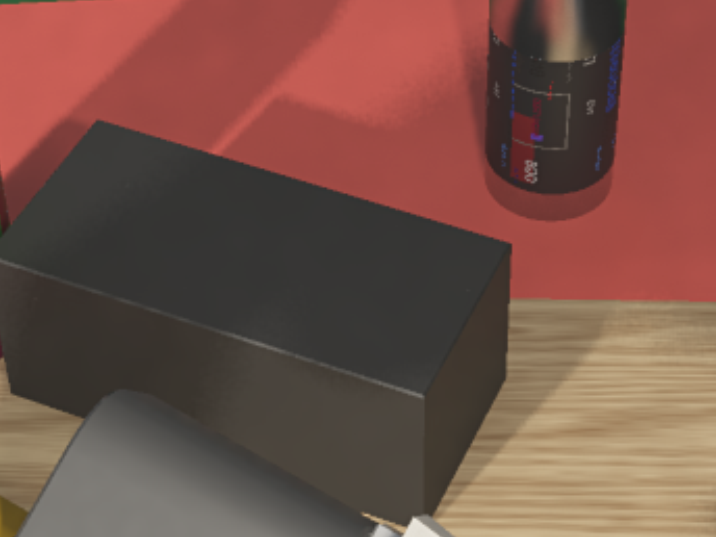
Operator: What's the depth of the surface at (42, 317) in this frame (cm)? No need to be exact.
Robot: 76
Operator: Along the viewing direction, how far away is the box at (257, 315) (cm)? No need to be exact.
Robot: 73
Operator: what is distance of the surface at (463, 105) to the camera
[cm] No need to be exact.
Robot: 91
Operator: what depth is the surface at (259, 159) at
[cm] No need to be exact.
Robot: 89
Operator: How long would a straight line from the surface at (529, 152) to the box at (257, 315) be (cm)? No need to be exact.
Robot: 16
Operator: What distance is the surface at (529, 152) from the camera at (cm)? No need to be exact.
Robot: 84
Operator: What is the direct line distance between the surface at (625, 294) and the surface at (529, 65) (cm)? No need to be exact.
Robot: 10
